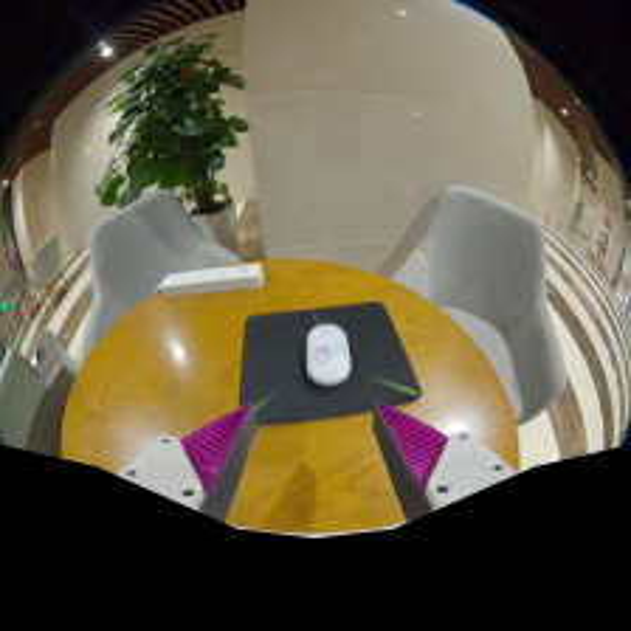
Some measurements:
**How much jaw opening does the white mouse require? A rough figure will do.**
5 centimetres.

**depth from camera for the white mouse
A rough figure will do.**
34 centimetres.

